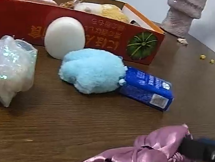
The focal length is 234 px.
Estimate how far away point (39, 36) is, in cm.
33.2
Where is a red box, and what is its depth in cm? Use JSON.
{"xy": [103, 38], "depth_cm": 37.9}
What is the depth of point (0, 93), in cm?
19.0
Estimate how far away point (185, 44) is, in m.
0.764
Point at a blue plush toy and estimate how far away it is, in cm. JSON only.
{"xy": [92, 71], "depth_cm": 27.7}
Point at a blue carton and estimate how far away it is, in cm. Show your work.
Pixel: (146, 90)
Endpoints: (121, 78), (173, 100)
Size in pixels = √((173 − 121)² + (100 − 78)²) = 56 px
Actual size ≈ 7.6 cm
Depth = focal length × actual size / size in pixels = 234 × 7.6 / 56 = 31.8 cm
